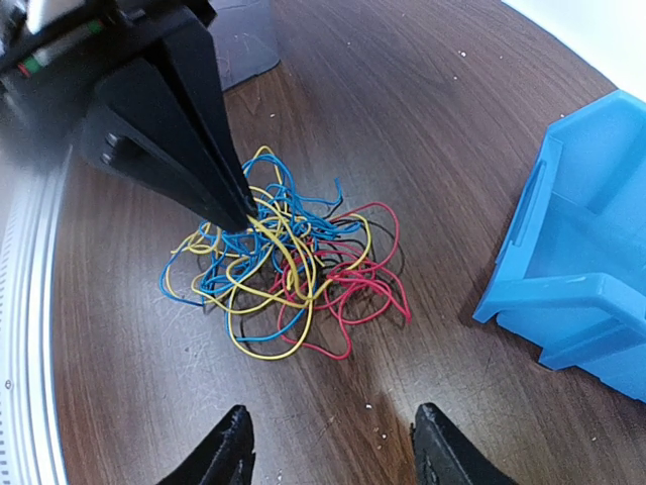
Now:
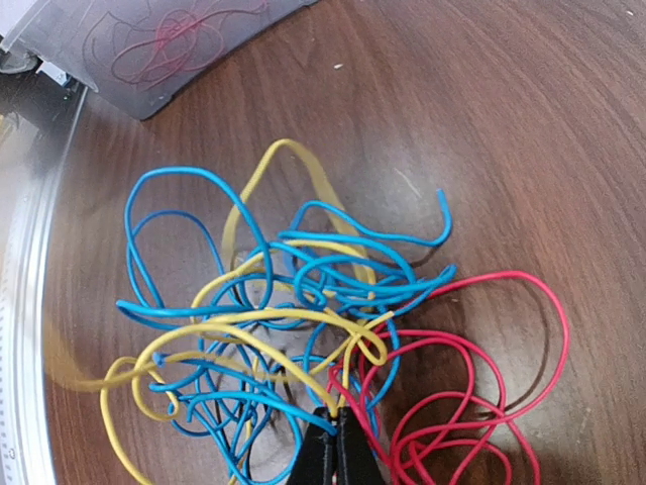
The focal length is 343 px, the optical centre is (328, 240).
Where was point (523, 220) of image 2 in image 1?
[358, 187]
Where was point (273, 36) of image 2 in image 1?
[234, 93]
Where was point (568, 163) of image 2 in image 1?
[386, 161]
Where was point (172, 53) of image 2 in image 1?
hidden
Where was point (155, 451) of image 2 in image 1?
[156, 327]
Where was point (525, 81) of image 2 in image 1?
[371, 123]
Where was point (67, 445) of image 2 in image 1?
[75, 354]
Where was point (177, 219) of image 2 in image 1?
hidden
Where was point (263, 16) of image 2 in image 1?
[228, 79]
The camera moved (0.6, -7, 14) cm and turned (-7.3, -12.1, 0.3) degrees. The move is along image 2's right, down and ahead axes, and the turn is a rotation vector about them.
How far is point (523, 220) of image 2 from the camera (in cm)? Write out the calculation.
In image 1: (358, 187)
Lens distortion: too large to triangulate
Depth: about 11.7 cm
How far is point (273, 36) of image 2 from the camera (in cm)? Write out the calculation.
In image 1: (234, 93)
Lens distortion: too large to triangulate
Depth: about 21.4 cm
